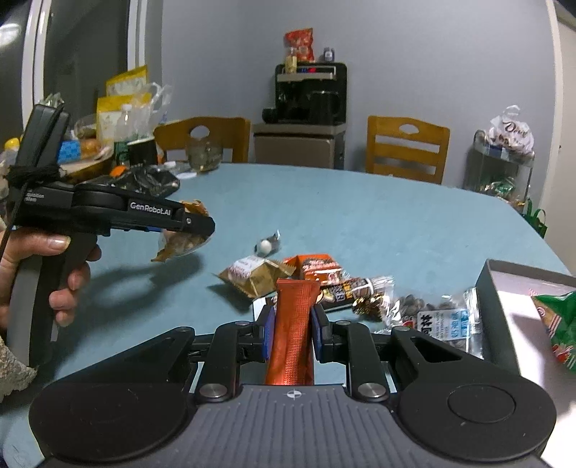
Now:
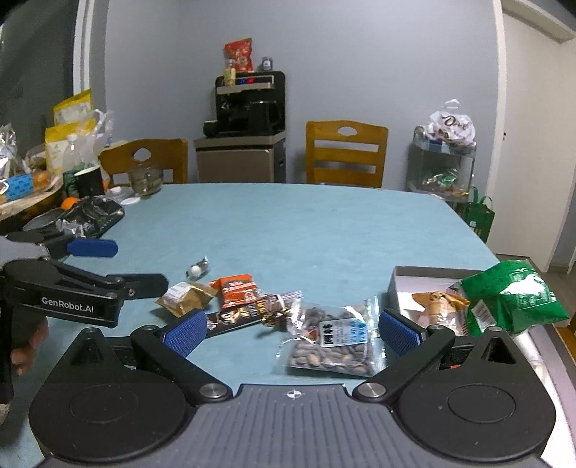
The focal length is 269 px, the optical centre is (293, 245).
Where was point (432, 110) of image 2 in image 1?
[493, 115]
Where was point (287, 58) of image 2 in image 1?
[349, 51]
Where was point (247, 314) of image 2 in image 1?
[331, 298]
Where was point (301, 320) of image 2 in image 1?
[394, 310]
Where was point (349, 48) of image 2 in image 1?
[411, 44]
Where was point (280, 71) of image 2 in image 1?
[342, 63]
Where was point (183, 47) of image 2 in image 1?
[242, 33]
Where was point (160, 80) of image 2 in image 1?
[218, 64]
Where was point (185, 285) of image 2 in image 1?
[257, 259]
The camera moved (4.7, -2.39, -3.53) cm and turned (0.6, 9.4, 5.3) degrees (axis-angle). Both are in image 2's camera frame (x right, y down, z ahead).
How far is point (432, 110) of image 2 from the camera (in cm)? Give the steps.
Match in image 1: (493, 115)
Lens distortion: too large to triangulate
Estimated depth ≈ 122.7 cm
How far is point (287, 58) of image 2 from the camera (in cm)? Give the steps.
Match in image 1: (349, 51)
Lens distortion: too large to triangulate
Estimated depth ≈ 123.5 cm
